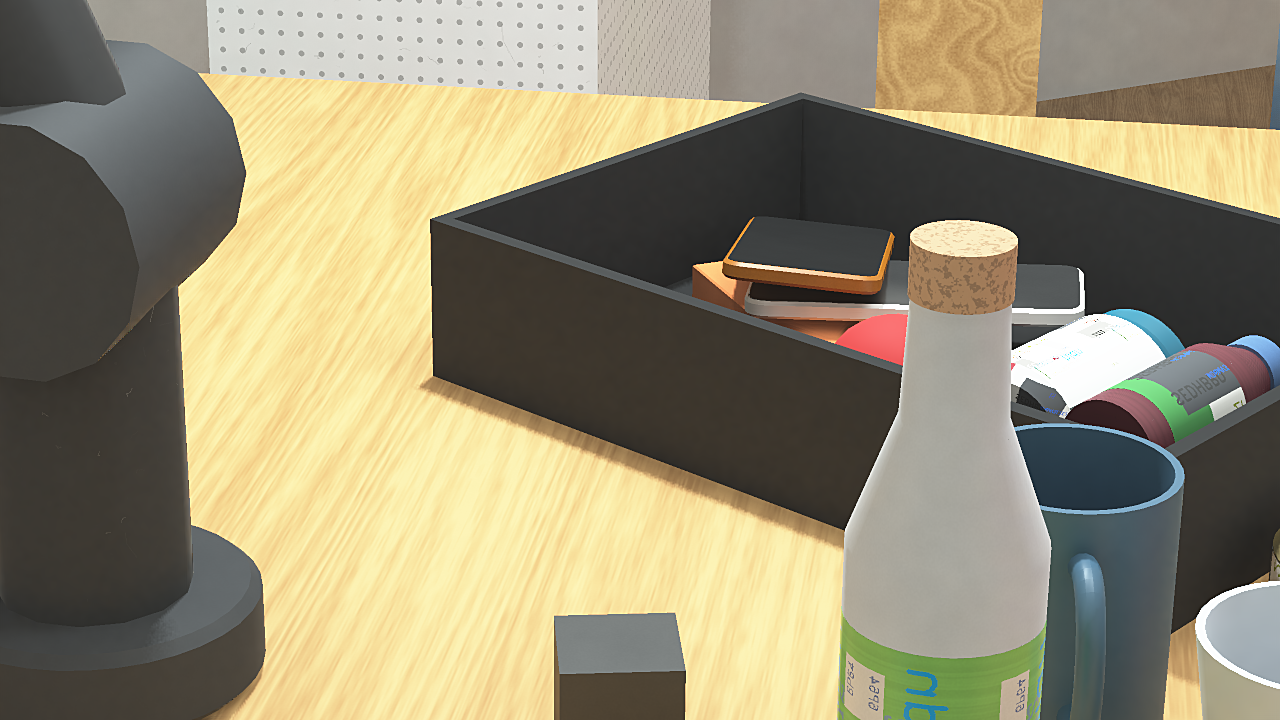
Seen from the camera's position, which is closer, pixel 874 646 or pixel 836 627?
pixel 874 646

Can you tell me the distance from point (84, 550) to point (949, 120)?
2.594ft

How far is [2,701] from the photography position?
1.001m

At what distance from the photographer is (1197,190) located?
61.48 inches

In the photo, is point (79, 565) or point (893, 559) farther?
point (79, 565)

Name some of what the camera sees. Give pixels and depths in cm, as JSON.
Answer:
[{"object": "phone", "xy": [810, 255], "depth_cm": 131.4}]

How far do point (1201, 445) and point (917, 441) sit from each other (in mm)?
278

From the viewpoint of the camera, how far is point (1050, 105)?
4647 mm

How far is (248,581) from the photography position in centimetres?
104.6

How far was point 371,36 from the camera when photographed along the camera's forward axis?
7.902 ft

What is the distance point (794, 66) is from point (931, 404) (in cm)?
364.4

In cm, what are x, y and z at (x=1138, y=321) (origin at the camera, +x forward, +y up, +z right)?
(120.9, 1.6, 20.7)

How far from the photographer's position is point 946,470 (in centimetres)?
81.8

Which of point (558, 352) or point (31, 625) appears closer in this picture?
point (31, 625)

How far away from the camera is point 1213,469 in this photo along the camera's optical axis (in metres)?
1.081

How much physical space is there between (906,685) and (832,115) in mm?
648

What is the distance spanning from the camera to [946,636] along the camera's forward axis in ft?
2.710

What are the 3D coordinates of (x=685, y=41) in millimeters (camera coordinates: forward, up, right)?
(2965, 324, 46)
